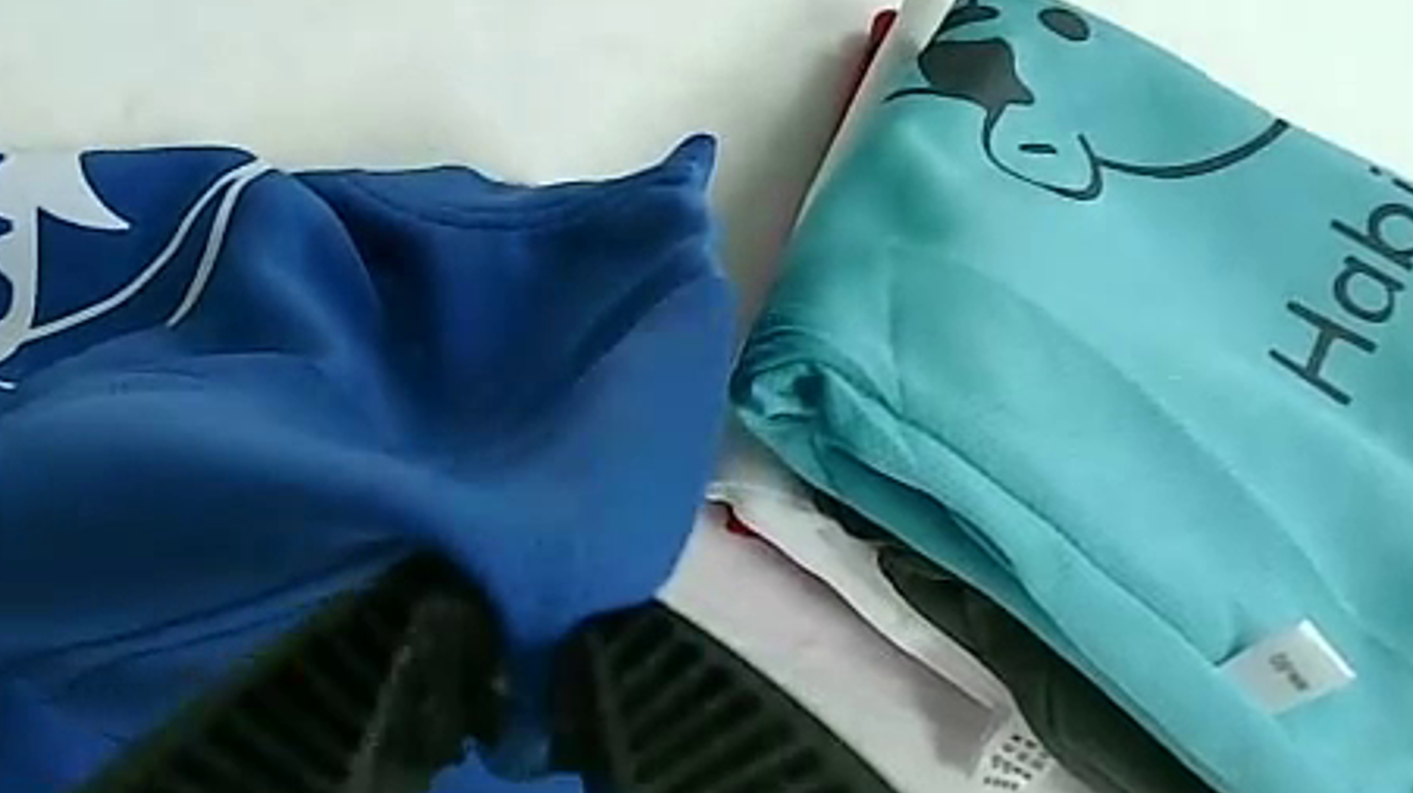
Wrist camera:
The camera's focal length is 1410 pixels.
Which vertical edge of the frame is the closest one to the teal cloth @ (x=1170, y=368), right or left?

Right.

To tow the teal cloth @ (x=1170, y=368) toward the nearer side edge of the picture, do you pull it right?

Yes.

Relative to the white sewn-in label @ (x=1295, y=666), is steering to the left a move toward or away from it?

Away from.

